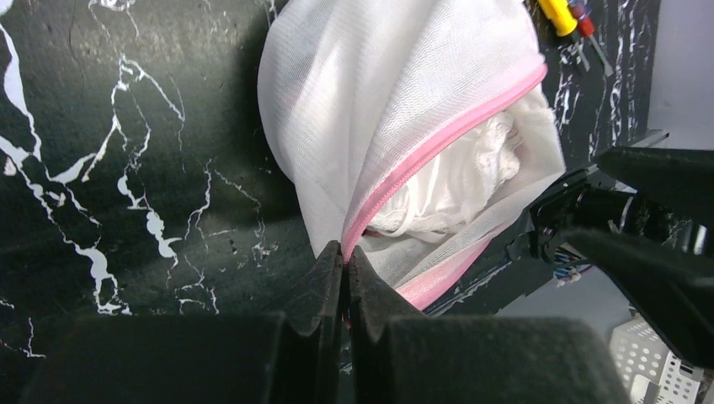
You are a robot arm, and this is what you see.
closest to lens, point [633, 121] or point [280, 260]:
point [280, 260]
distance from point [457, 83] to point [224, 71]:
0.136 metres
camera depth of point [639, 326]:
0.654 metres
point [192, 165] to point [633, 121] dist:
0.618 metres
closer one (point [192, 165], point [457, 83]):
point [457, 83]
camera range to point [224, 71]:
0.209 metres
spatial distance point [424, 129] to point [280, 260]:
0.157 metres
